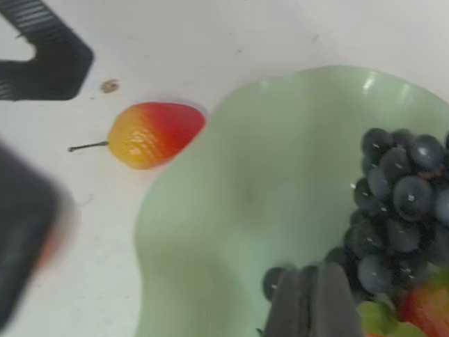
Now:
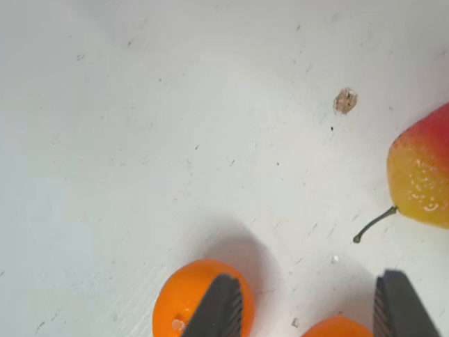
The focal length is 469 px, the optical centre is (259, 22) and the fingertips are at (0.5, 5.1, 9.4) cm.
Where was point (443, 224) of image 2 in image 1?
[132, 164]
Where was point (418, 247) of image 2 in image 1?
[107, 170]
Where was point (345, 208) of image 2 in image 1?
[75, 133]
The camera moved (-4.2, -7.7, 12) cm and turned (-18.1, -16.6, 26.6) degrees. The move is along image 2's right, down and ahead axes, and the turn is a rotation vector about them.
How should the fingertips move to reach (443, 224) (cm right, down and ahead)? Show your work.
Same point in image 1: (132, 164)
Lens distortion: small
Corrected for the turn = (132, 164) rotated by (18.1, 16.6, -26.6) degrees = (308, 23)
Disparity in y = 23 − 224 = -201 px
Pixels from centre = 23 − 22 = 1 px
Depth = (focal length × move down − pixels from centre × move ahead) ÷ disparity = (469 × (-7.7) − 1 × 12) ÷ (-201) = (-3611.3 − 12) ÷ (-201) = -3623.3 ÷ (-201) = 18.0 cm
Right of the camera ≈ 7.1 cm
Down from the camera ≈ 7.2 cm
Offset = (right, down, depth) − fingertips = (7.1, 7.2, 18.0) − (0.5, 5.1, 9.4) = (6.6, 2.1, 8.6) cm
Between the fingers? no
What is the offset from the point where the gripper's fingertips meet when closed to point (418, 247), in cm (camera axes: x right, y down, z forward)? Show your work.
Same point in image 1: (107, 170)
Lens distortion: small
Corrected for the turn = (107, 170) rotated by (18.1, 16.6, -26.6) degrees = (291, 36)
Disparity in y = 36 − 247 = -211 px
Pixels from centre = 36 − 22 = 14 px
Depth = (focal length × move down − pixels from centre × move ahead) ÷ disparity = (469 × (-7.7) − 14 × 12) ÷ (-211) = (-3611.3 − 168) ÷ (-211) = -3779.3 ÷ (-211) = 17.9 cm
Right of the camera ≈ 6.1 cm
Down from the camera ≈ 8.0 cm
Offset = (right, down, depth) − fingertips = (6.1, 8.0, 17.9) − (0.5, 5.1, 9.4) = (5.6, 2.9, 8.5) cm
Between the fingers? no
